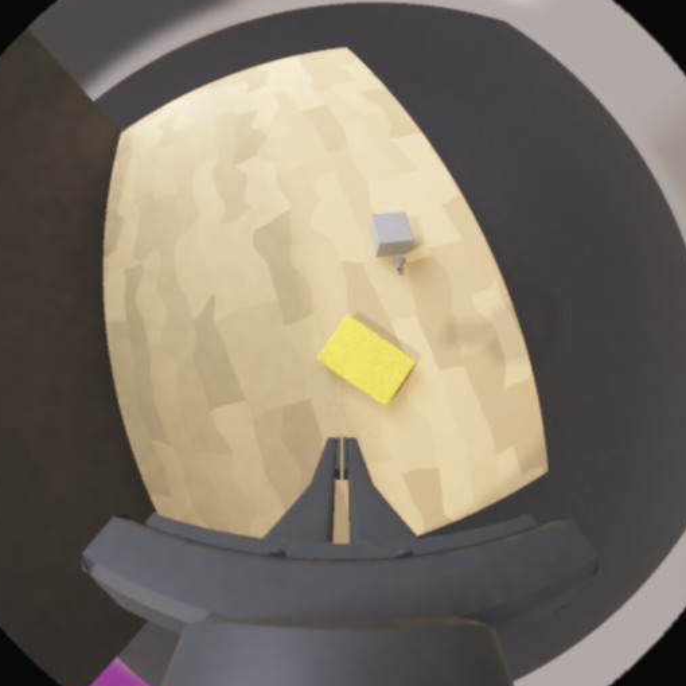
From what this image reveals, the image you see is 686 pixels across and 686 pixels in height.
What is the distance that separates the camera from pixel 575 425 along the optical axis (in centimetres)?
115.2

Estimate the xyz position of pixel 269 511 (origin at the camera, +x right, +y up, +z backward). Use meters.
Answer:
(-0.106, -0.250, -0.341)

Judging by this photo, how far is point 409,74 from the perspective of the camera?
1.39 m

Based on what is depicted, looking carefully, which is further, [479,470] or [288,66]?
[288,66]

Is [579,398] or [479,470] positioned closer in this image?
[479,470]

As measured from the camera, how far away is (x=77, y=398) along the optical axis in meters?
0.27

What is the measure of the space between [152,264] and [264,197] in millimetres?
224

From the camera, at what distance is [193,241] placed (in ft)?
1.24

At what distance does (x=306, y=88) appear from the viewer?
0.41 m

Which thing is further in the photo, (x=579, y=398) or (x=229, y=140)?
(x=579, y=398)

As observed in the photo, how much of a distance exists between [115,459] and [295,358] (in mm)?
349

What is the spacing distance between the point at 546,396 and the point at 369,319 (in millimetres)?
1376

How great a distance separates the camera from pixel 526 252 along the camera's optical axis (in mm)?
1241

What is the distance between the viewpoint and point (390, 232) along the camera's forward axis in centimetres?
32.6

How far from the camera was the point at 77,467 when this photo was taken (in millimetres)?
221

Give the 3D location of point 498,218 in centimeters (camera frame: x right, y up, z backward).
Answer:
(88.0, 69.6, -126.0)

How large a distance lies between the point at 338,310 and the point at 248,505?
0.32 m
